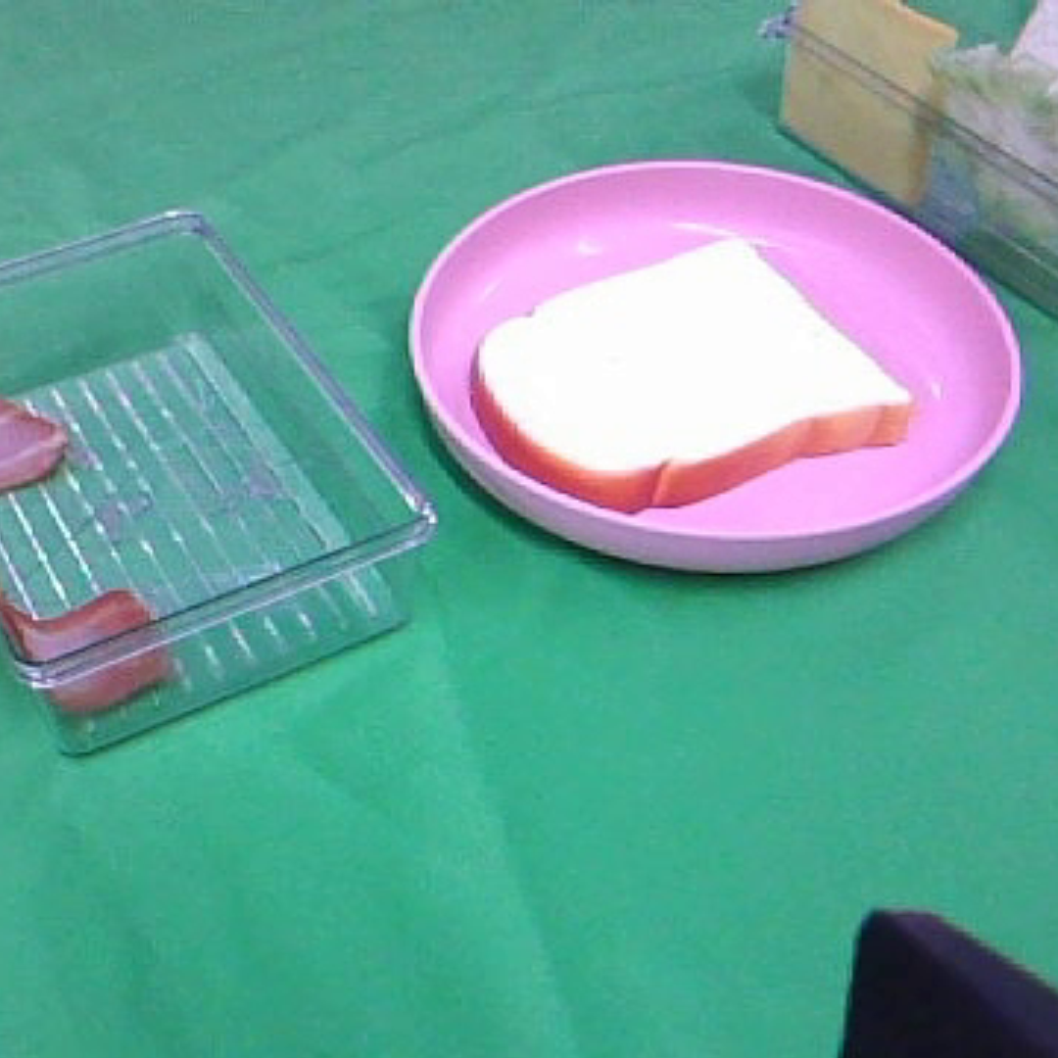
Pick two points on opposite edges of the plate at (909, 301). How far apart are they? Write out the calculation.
Physical size ≈ 20.8 cm
Edges: (412, 367), (1021, 367)
Size in the image = 1021 - 412 = 609 px
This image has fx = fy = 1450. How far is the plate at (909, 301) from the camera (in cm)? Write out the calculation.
Depth = focal length · physical size / size in the image = 1450 · 20.8 / 609 = 49.5 cm
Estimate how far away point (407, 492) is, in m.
0.441
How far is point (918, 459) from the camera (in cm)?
50.4
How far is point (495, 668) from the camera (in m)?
0.459
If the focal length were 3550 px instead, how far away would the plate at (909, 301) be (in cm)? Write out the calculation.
Depth = focal length · physical size / size in the image = 3550 · 20.8 / 609 = 121.2 cm
